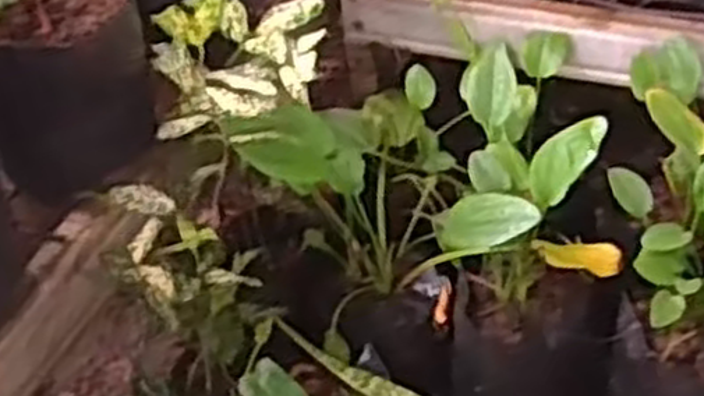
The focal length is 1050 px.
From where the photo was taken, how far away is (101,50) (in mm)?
843

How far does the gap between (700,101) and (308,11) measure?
1.344 ft

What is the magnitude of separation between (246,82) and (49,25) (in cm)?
17.5

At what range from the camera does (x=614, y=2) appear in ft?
3.769

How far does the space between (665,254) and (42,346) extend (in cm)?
55.1

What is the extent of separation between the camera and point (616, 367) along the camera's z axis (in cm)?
105.6

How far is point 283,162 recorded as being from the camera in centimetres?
98.0

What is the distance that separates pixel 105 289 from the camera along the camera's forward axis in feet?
2.942

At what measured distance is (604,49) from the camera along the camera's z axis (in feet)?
3.639

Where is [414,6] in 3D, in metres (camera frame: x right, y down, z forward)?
(0.072, -0.215, 1.201)

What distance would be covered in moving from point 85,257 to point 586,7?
1.979 ft

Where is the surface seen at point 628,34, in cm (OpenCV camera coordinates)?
(29.0, -17.1, 110.4)

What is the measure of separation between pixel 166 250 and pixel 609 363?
46.3 cm

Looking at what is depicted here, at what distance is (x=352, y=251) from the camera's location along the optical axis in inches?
44.93

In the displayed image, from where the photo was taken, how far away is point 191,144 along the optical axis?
932 mm

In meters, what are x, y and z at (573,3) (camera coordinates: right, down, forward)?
(0.243, -0.212, 1.157)

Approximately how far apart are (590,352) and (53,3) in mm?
608

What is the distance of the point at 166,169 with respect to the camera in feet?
3.065
